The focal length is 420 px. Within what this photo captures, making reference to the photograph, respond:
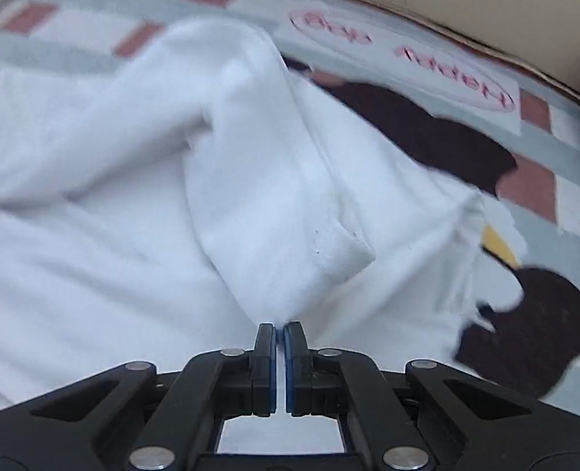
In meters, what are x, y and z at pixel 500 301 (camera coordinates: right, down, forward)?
(0.158, 0.050, 0.291)

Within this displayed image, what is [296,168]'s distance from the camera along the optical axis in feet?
0.685

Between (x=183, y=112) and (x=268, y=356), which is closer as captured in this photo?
(x=268, y=356)

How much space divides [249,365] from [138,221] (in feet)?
0.591

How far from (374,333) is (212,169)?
0.143m

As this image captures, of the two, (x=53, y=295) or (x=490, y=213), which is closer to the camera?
(x=53, y=295)

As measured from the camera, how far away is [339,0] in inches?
18.39

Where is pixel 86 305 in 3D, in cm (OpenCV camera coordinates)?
(-12.7, 4.5, 24.4)

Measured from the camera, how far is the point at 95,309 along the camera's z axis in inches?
9.62

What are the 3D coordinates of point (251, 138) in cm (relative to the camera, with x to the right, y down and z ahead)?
(-2.0, -5.0, 21.7)

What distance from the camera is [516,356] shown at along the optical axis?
0.270 m

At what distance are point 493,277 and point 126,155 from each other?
0.896 ft

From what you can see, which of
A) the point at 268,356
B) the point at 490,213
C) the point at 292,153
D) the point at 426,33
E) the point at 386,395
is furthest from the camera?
the point at 426,33

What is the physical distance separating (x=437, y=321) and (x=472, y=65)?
32.6 centimetres

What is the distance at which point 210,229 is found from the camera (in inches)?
8.75

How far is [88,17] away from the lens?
0.413 metres

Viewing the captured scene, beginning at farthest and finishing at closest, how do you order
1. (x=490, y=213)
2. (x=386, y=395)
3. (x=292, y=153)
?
(x=490, y=213) → (x=292, y=153) → (x=386, y=395)

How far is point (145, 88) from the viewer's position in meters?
0.233

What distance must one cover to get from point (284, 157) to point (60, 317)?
0.560ft

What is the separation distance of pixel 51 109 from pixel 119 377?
0.341 m

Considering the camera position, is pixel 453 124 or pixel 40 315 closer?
pixel 40 315

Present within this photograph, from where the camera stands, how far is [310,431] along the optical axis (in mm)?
223

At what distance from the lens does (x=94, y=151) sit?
23.5 centimetres
